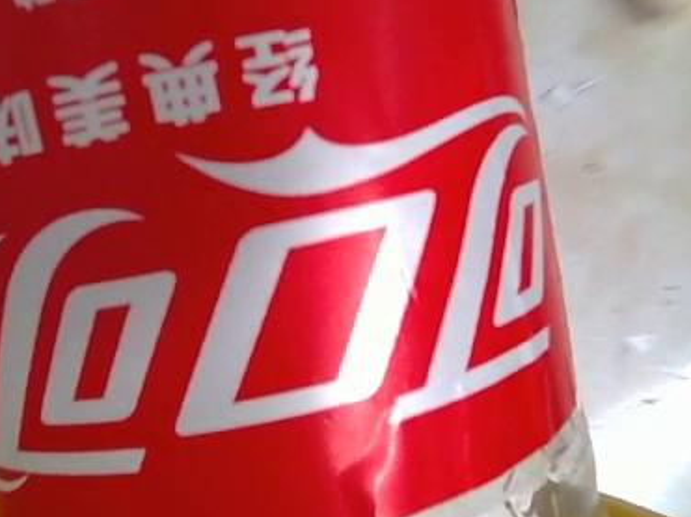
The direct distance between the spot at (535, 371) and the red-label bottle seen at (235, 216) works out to 3.3 centimetres.
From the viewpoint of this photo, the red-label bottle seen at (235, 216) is 5.7 centimetres away.
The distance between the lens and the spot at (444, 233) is 6.4 centimetres.
